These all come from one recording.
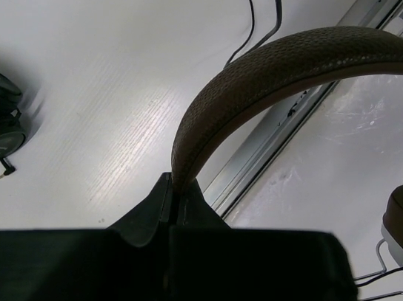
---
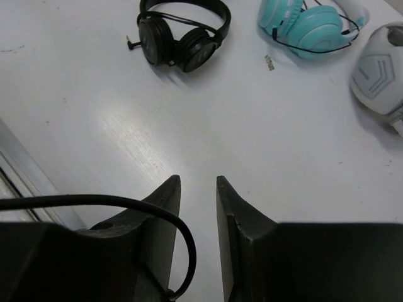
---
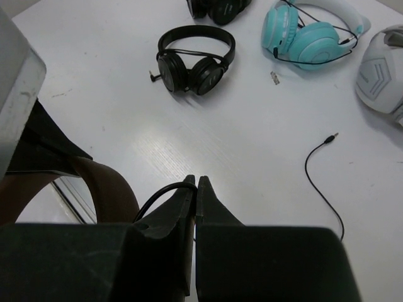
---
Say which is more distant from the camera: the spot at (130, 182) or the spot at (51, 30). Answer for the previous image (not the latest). spot at (51, 30)
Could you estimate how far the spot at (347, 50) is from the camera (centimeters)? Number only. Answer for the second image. 45.6
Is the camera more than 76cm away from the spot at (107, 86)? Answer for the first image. no
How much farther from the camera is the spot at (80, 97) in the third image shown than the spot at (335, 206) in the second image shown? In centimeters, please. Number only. 10.9
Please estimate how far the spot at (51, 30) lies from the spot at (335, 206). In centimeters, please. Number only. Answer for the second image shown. 52.8
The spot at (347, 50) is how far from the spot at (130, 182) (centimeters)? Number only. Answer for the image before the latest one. 45.0
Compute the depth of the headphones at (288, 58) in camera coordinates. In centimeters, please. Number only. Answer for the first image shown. 9.5
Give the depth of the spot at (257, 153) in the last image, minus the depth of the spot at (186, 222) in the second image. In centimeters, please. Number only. 8.4
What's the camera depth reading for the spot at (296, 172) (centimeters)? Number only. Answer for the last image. 40.7
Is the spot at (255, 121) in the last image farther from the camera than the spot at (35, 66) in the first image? yes
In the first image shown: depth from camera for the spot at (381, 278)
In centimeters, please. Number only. 38.8
